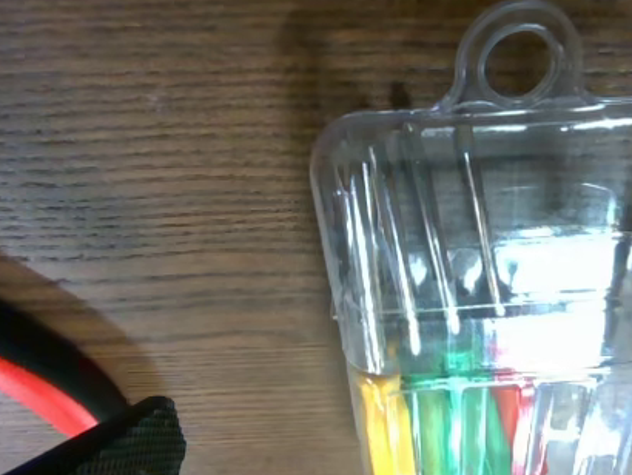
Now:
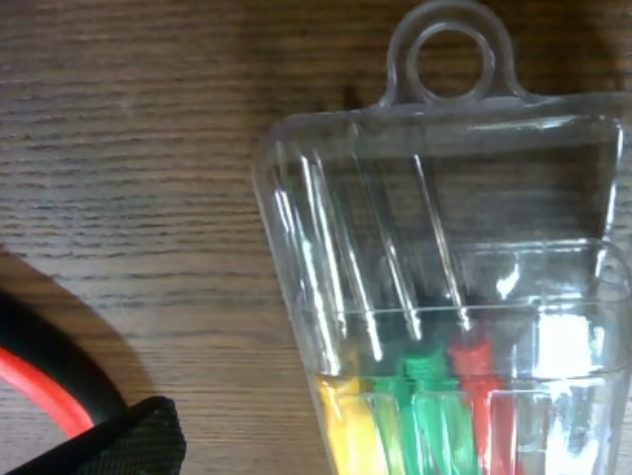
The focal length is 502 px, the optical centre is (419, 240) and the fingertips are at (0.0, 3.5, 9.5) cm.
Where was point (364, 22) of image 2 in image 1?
[418, 16]
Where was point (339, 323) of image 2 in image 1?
[385, 322]
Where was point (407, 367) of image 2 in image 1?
[445, 363]
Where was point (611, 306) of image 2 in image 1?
out of view
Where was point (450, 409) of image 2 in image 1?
[485, 402]
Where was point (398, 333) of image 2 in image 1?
[438, 331]
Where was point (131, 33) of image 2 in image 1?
[165, 21]
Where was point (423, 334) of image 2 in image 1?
[461, 330]
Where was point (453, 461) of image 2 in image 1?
[486, 450]
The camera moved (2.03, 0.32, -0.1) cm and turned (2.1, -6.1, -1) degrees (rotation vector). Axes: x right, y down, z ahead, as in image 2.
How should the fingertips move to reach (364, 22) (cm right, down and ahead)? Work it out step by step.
Same point in image 1: (418, 16)
Lens distortion: small
With the camera's turn undone = (418, 16) rotated by (-2.1, 6.1, 1) degrees = (475, 37)
Disparity in x = 475 - 364 = 111 px
Pixels from centre = 475 - 419 = 56 px
Depth = (focal length * move right - pixels from centre * move ahead) / disparity = (502 * 2.03 - 56 * (-0.1)) / 111 = (1019.06 - (-5.6)) / 111 = 1024.66 / 111 = 9.2 cm
Right of the camera = (x - centre x) * depth / focal length = (364 - 419) * 9.2 / 502 = -1.0 cm
Down from the camera = (y - centre y) * depth / focal length = (22 - 240) * 9.2 / 502 = -4.0 cm
From the fingertips = (right, down, depth) - fingertips = (-1.0, -4.0, 9.2) - (0.0, 3.5, 9.5) = (-1.0, -7.5, -0.3) cm
Is that point where the fingertips would close? no
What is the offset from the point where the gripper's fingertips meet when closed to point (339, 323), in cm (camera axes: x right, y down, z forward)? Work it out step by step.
Same point in image 1: (385, 322)
Lens distortion: small
With the camera's turn undone = (385, 322) rotated by (-2.1, 6.1, 1) degrees = (437, 341)
Disparity in x = 437 - 339 = 98 px
Pixels from centre = 437 - 419 = 18 px
Depth = (focal length * move right - pixels from centre * move ahead) / disparity = (502 * 2.03 - 18 * (-0.1)) / 98 = (1019.06 - (-1.8)) / 98 = 1020.86 / 98 = 10.4 cm
Right of the camera = (x - centre x) * depth / focal length = (339 - 419) * 10.4 / 502 = -1.7 cm
Down from the camera = (y - centre y) * depth / focal length = (323 - 240) * 10.4 / 502 = 1.7 cm
From the fingertips = (right, down, depth) - fingertips = (-1.7, 1.7, 10.4) - (0.0, 3.5, 9.5) = (-1.7, -1.8, 0.9) cm
Is that point where the fingertips would close? no
